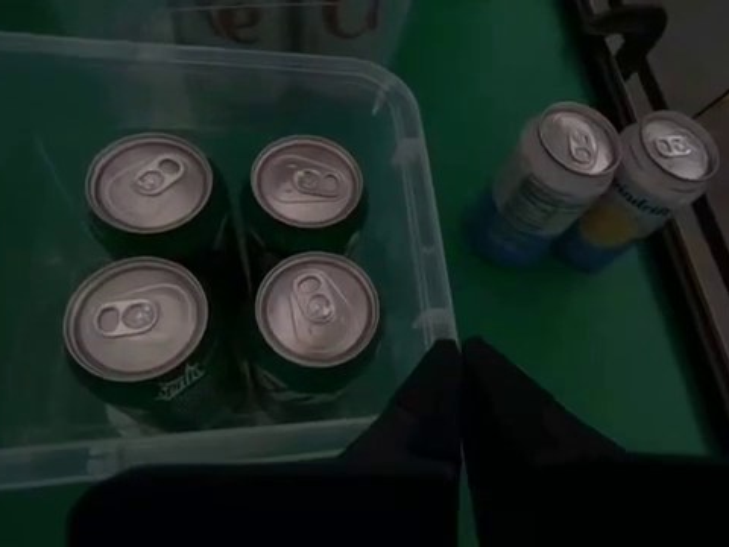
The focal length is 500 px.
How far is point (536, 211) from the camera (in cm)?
31.9
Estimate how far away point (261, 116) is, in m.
0.265
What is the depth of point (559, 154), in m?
0.296
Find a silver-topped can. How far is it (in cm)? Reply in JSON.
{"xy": [154, 365], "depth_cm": 19.6}
